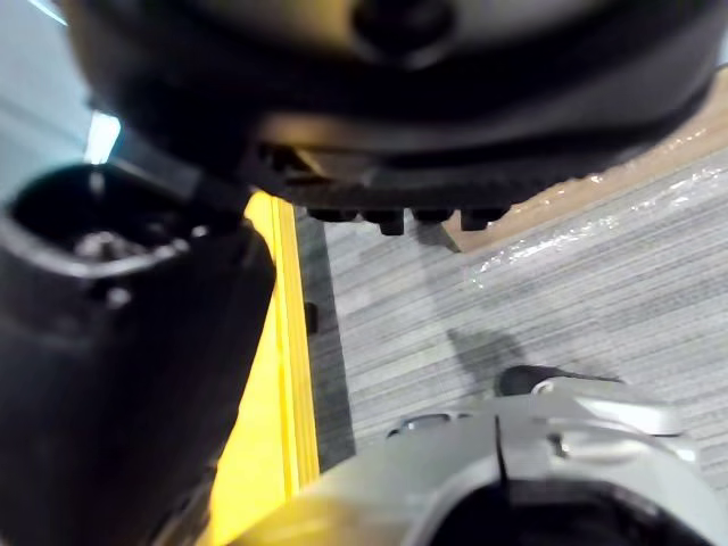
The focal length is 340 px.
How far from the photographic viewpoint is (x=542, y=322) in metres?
0.620

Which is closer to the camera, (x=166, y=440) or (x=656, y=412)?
(x=166, y=440)

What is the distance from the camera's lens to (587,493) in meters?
0.071

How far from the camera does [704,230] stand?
1.800 feet

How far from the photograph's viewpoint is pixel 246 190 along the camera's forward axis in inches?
2.56

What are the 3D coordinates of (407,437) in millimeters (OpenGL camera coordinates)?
(7, -28, -61)

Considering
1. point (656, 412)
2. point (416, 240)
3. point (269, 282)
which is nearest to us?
point (269, 282)

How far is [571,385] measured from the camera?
148 mm

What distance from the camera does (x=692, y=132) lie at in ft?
1.598

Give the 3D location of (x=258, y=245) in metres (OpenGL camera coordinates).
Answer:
(-0.023, 0.007, -0.072)

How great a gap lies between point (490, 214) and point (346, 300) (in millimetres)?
739

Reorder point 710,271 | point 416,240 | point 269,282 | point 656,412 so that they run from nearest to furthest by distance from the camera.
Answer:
point 269,282 → point 656,412 → point 710,271 → point 416,240

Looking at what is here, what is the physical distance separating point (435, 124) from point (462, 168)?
0.041ft

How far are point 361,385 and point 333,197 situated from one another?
71.5 cm

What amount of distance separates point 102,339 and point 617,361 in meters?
0.679

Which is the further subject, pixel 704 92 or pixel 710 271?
pixel 710 271

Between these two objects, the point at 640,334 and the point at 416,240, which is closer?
the point at 640,334

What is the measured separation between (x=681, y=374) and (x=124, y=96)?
2.325 ft

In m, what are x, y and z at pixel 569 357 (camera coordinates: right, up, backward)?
(0.340, -0.133, -0.585)

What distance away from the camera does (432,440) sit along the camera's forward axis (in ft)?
0.190

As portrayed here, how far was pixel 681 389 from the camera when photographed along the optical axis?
1.668 ft

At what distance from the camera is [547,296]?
62.8cm

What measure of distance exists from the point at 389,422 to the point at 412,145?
2.330 feet
